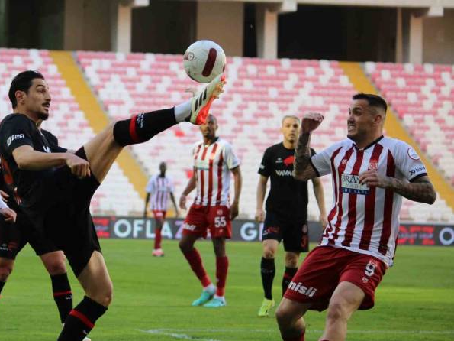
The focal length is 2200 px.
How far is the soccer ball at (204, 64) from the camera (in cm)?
1433.6
